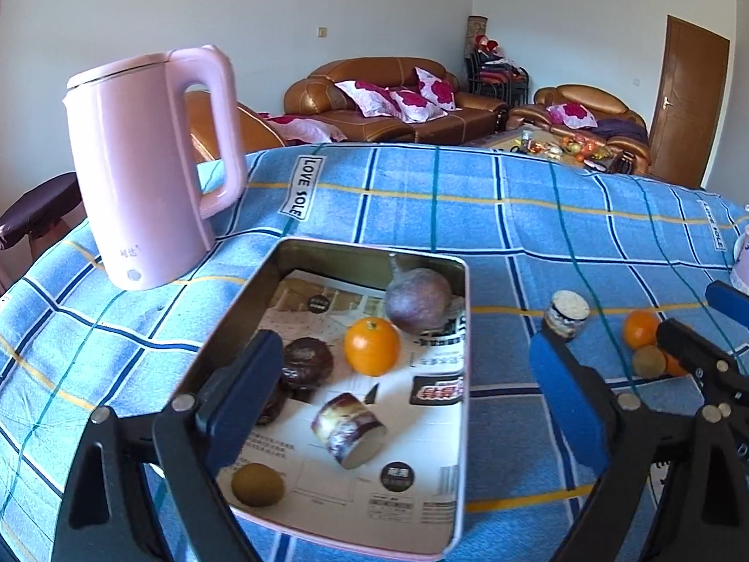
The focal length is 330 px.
The purple round fruit at pixel (417, 300) has a width of 5cm.
The segment joining the pink kettle at pixel (144, 175) and the purple round fruit at pixel (417, 300) has a length of 26cm.
Looking at the purple round fruit at pixel (417, 300) and the kiwi at pixel (258, 484), what sits nearer the lens is the kiwi.
The pink kettle at pixel (144, 175) appears at a camera distance of 22cm.
